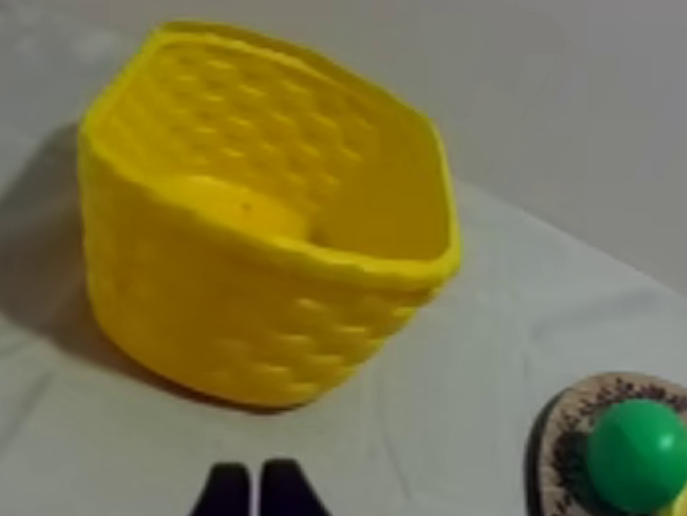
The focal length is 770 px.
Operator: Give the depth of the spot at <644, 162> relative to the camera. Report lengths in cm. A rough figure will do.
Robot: 71 cm
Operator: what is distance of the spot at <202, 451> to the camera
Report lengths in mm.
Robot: 352 mm
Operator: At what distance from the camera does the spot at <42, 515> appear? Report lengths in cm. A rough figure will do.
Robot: 29 cm
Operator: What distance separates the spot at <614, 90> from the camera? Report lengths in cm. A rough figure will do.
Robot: 68 cm
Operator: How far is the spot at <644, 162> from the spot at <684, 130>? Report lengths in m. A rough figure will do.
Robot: 0.05 m
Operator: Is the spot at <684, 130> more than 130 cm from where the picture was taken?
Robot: No
